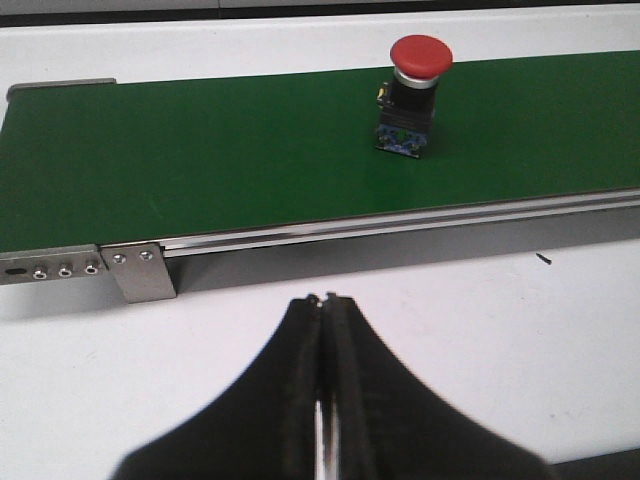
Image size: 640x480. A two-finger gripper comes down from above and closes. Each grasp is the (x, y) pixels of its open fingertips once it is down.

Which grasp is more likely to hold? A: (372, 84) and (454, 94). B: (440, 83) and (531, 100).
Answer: A

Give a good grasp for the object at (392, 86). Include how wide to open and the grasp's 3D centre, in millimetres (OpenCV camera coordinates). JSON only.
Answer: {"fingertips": [[369, 81], [458, 99]], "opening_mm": 60, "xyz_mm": [61, -86, 329]}

